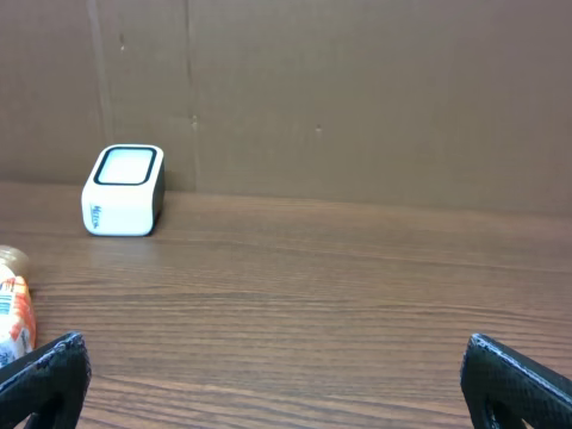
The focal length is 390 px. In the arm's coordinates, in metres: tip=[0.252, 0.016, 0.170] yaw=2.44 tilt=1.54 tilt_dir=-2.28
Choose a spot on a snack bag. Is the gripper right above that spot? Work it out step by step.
Snack bag: pixel (5, 331)
Going straight down, the gripper lands: below the image
Offset right in the image ≈ -0.191 m
Offset up in the image ≈ 0.141 m
Image right, in the arm's axes = (cos(yaw), sin(yaw)) = (cos(2.44), sin(2.44)) = (-0.764, 0.645)
Image up, in the arm's axes = (-sin(yaw), cos(yaw)) = (-0.645, -0.764)
Move = offset right × image right + offset up × image up = -0.191 × (-0.764, 0.645) + 0.141 × (-0.645, -0.764) = (0.055, -0.231) m
Goal = tip + move = (0.252, 0.016) + (0.055, -0.231) = (0.307, -0.215) m
Length of the move = √(0.055² + (-0.231)²) = 0.237 m
Lined up (within 0.02 m)? 0.237 ≥ 0.02, so no
